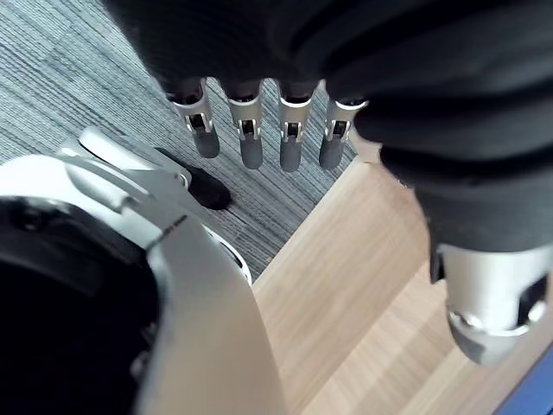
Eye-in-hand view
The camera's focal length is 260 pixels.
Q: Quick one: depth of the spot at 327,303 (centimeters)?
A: Approx. 67.0 centimeters.
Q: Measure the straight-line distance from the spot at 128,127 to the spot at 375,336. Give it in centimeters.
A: Approx. 76.8 centimeters.
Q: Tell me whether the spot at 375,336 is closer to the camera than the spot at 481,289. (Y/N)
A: N.
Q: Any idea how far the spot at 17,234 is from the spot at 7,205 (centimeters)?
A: Approx. 1.5 centimeters.
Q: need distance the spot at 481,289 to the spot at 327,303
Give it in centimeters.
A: Approx. 64.6 centimeters.
